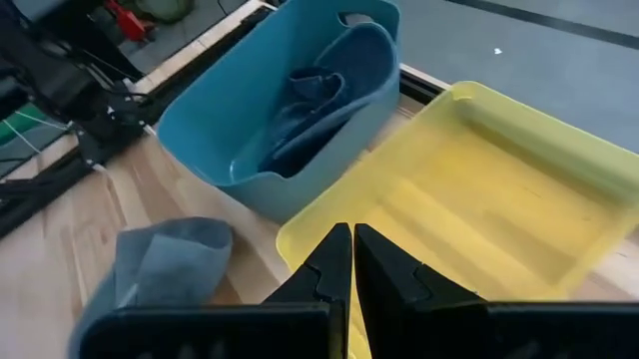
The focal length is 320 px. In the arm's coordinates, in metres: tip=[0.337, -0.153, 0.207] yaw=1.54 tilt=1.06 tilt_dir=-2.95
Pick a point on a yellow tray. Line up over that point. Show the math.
Yellow tray: at (479, 199)
Going straight down, the gripper lands at: (428, 349)
Error right in the picture ≈ 0.075 m
Error up in the picture ≈ 0.129 m
Picture right, in the arm's axes = (cos(yaw), sin(yaw)) = (cos(1.54), sin(1.54)) = (0.031, 1.000)
Picture up, in the arm's axes = (-sin(yaw), cos(yaw)) = (-1.000, 0.031)
Move = error right × picture right + error up × picture up = 0.075 × (0.031, 1.000) + 0.129 × (-1.000, 0.031) = (-0.127, 0.079) m
New position = tip + move = (0.337, -0.153) + (-0.127, 0.079) = (0.210, -0.074) m
Distance to move = √((-0.127)² + 0.079²) = 0.150 m
Already lined up (within 0.02 m)? 0.150 ≥ 0.02, so no
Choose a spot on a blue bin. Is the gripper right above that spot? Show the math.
Blue bin: at (261, 119)
Going straight down, the gripper lands at: (428, 349)
Error right in the picture ≈ -0.173 m
Error up in the picture ≈ 0.302 m
Picture right, in the arm's axes = (cos(yaw), sin(yaw)) = (cos(1.54), sin(1.54)) = (0.031, 1.000)
Picture up, in the arm's axes = (-sin(yaw), cos(yaw)) = (-1.000, 0.031)
Move = error right × picture right + error up × picture up = -0.173 × (0.031, 1.000) + 0.302 × (-1.000, 0.031) = (-0.307, -0.164) m
New position = tip + move = (0.337, -0.153) + (-0.307, -0.164) = (0.030, -0.317) m
Distance to move = √((-0.307)² + (-0.164)²) = 0.348 m
Lined up (within 0.02 m)? 0.348 ≥ 0.02, so no
